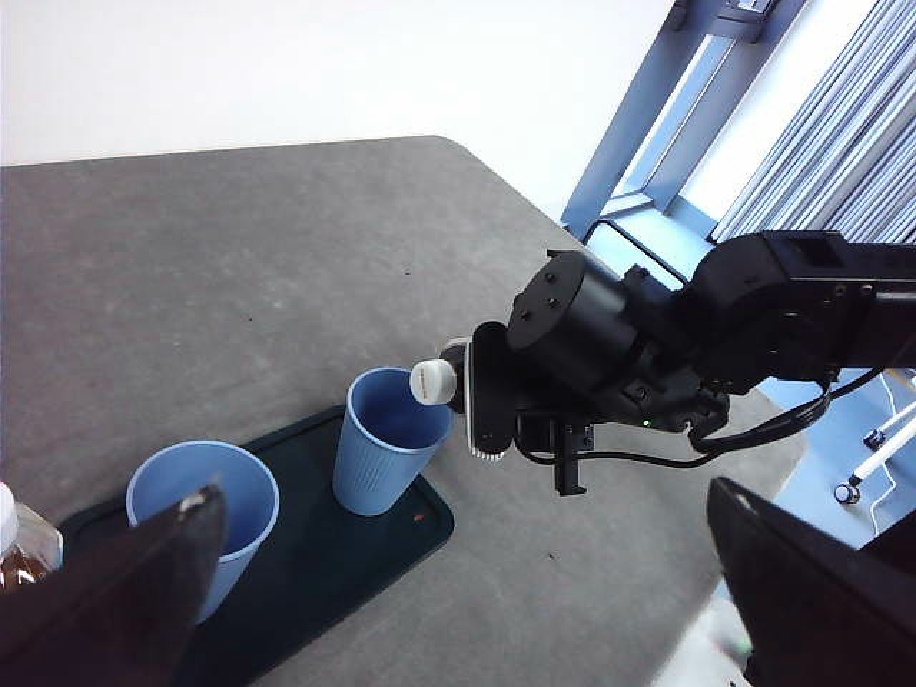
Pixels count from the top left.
Is it accurate to tell a viewer of this photo that the blue cup at (402,451) sits on the left side of the bottle at (30,540)?
Answer: no
To touch the bottle at (30,540), would the camera have to travel farther than the blue cup at (402,451) is from it?
Answer: no
If a sideways scanning beam hits the blue cup at (402,451) after the bottle at (30,540), is it travelling toward the right or left?
Answer: right
Suppose someone insists the bottle at (30,540) is not closer to the camera than the blue cup at (402,451). Are they wrong or right?
Answer: wrong
